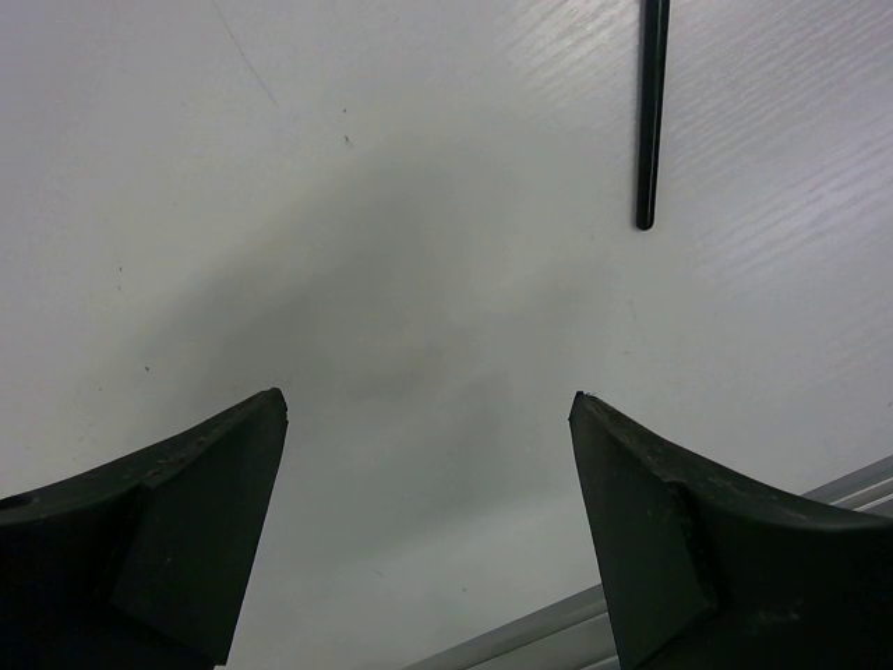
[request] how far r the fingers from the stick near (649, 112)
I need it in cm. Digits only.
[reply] 11.1
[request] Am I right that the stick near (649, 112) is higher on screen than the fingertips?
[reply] yes
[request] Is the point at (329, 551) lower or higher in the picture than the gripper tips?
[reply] lower
